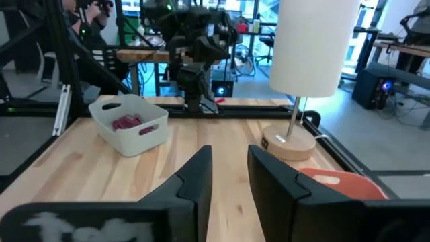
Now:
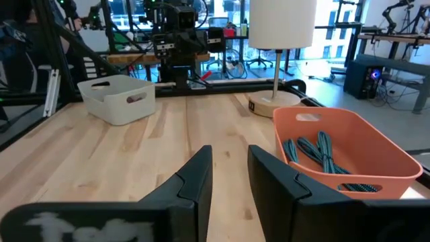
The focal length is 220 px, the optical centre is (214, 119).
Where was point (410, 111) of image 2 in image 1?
[418, 127]
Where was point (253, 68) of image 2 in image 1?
[262, 65]
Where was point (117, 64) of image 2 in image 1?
[127, 60]
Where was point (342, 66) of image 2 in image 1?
[352, 72]
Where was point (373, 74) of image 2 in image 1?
[385, 86]
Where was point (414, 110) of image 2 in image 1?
[422, 126]
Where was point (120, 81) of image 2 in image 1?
[132, 103]
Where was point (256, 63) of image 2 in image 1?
[265, 60]
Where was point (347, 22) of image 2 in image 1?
[363, 27]
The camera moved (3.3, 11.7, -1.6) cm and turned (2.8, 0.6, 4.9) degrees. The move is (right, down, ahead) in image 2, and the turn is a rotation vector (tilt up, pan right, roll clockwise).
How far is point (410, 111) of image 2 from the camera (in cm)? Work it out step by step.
In image 1: (418, 127)
Lens distortion: small
Without the rotation = (418, 127) rotated by (-2.8, -0.6, -4.9) degrees = (414, 120)
Shift in y = 120 - 111 = 9 px, too small to triangulate
Depth by eye ≈ 276.9 cm
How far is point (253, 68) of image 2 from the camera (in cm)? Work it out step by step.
In image 1: (262, 65)
Lens distortion: small
Without the rotation = (262, 65) rotated by (-2.8, -0.6, -4.9) degrees = (255, 73)
Shift in y = 73 - 68 = 5 px, too small to triangulate
Depth by eye ≈ 481.8 cm
